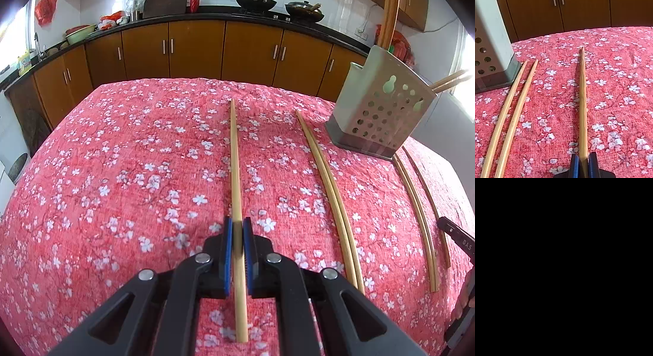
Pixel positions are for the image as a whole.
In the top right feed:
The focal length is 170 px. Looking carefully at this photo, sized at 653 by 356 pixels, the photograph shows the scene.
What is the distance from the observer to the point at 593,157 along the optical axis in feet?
0.337

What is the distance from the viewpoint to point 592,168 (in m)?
0.089

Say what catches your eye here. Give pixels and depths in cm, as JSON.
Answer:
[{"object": "darker chopstick", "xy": [583, 102], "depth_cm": 16.7}]

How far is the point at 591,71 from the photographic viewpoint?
21.2 centimetres

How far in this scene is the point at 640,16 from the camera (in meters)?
1.230

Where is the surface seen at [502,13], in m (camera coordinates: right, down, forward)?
(-0.489, -0.601, 1.189)

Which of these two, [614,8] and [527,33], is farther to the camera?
[527,33]

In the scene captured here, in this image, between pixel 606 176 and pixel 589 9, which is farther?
pixel 589 9

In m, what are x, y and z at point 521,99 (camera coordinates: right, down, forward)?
(-0.047, 0.010, 0.187)

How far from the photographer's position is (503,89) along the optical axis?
0.220 m

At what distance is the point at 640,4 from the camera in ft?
3.813

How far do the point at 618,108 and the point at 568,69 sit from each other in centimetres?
9.2

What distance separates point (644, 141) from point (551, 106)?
0.321 ft

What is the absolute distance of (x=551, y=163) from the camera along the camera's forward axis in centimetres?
12.8

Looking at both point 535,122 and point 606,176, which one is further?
point 535,122

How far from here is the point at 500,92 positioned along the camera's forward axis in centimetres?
21.7

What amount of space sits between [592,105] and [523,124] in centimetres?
7.1

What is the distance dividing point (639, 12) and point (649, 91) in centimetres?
132.8
